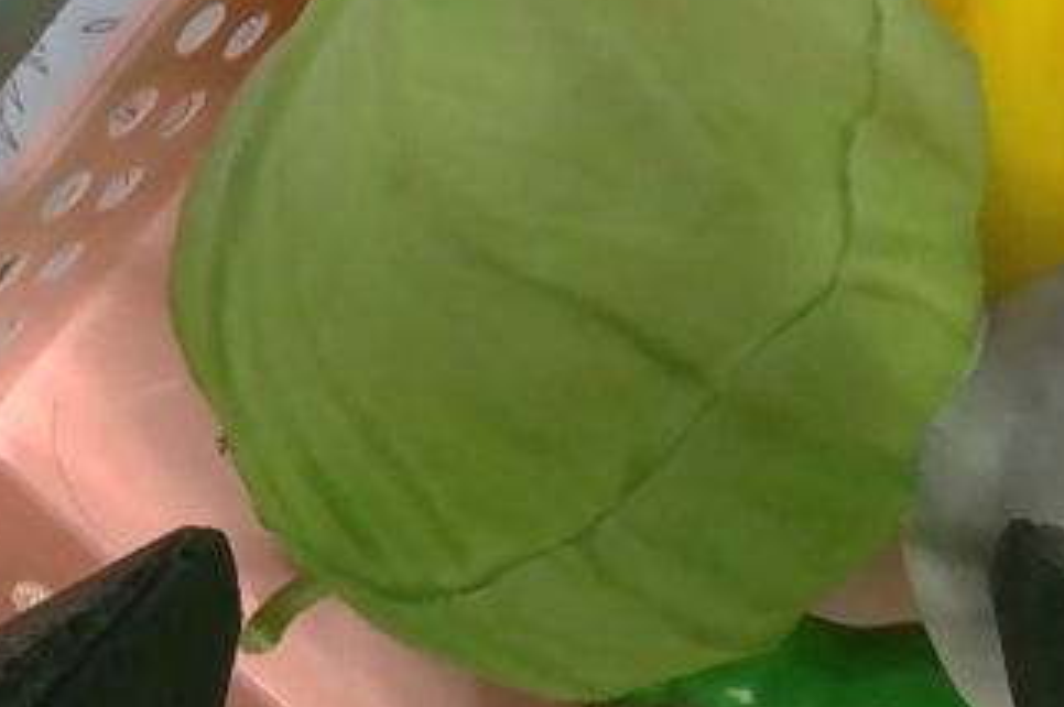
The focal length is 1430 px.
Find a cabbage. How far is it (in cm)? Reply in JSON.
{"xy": [573, 262], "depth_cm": 13.1}
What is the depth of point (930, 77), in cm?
14.0
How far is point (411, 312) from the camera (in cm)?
13.5
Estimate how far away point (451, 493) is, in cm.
14.0
